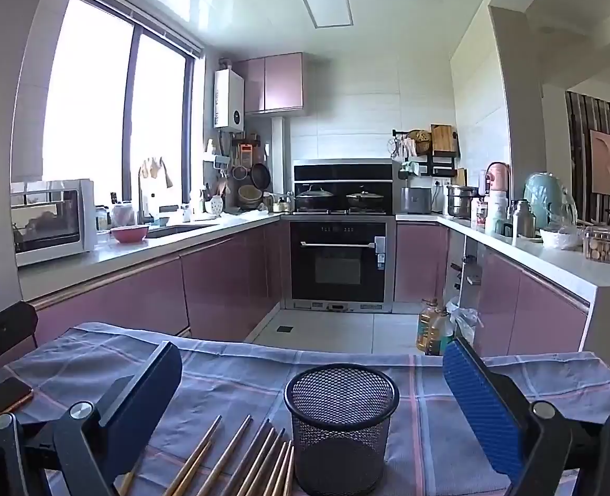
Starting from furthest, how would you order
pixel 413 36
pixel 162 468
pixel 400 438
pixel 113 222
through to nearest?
pixel 413 36, pixel 113 222, pixel 400 438, pixel 162 468

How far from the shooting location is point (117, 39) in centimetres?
139.2

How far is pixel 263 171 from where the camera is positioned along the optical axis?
2959 mm

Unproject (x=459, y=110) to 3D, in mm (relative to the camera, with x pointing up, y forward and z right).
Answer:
(1235, 2450, 1370)

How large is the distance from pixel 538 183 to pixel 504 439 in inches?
68.11

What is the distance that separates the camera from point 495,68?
1.491 metres

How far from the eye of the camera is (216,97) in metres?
2.398

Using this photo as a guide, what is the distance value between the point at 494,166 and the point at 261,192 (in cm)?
200.1

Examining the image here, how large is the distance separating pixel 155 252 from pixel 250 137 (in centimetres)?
212.4

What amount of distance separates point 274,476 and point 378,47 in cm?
300.8

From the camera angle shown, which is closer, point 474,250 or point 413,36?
point 474,250

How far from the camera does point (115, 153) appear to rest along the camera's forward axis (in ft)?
5.165

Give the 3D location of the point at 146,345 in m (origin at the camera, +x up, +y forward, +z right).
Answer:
(-0.161, 0.475, -0.266)

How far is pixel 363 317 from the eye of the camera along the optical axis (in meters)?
2.413

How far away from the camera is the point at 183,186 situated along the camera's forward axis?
237.8 cm

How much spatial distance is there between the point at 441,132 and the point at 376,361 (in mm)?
2723

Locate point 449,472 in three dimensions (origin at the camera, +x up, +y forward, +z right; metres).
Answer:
(-0.206, 0.221, 0.132)

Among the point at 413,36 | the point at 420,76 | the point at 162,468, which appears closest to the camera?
the point at 162,468

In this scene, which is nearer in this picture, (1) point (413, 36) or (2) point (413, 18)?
(2) point (413, 18)

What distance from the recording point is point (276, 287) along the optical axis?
2561mm

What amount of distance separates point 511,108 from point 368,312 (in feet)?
5.987

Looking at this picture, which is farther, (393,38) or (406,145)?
(406,145)

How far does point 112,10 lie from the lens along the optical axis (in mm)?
1248
